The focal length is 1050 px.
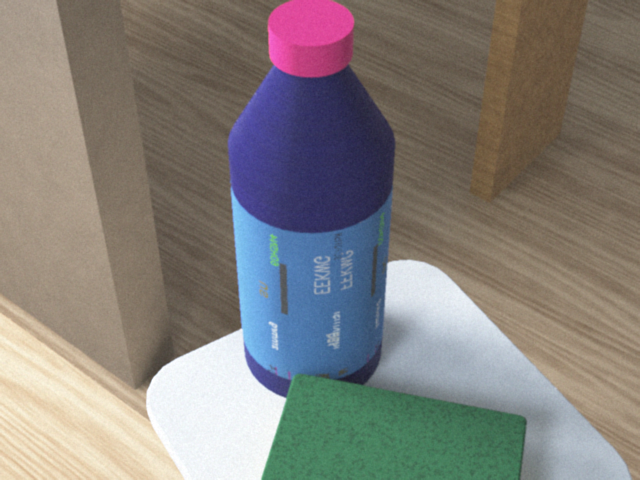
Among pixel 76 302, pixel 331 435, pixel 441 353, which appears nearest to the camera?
pixel 331 435

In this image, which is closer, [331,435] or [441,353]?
[331,435]

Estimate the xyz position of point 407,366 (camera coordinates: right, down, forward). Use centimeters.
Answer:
(4.1, 5.9, 48.6)

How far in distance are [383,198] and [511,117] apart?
1621 mm

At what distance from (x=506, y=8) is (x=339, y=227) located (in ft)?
4.88

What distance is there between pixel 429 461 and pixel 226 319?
1479mm

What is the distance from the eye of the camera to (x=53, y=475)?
761mm

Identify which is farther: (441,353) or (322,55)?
(441,353)

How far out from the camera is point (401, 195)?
2117mm

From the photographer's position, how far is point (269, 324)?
44.2 centimetres

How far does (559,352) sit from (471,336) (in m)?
1.39

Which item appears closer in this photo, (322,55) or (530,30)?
(322,55)

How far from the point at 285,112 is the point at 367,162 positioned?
0.04 metres

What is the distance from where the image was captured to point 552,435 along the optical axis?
459 mm

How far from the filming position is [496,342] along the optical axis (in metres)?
0.50

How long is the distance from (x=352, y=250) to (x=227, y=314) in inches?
59.07

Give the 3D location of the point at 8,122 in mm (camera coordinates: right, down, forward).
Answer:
(-445, -168, 1497)

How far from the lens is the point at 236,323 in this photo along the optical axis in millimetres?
1877

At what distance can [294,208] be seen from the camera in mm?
388

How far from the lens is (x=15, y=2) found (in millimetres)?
1294

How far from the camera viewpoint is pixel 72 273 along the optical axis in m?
1.66

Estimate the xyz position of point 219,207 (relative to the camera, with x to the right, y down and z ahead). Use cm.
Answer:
(-20.0, -6.5, 209.1)

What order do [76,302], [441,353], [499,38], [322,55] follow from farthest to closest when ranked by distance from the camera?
[499,38] > [76,302] > [441,353] > [322,55]
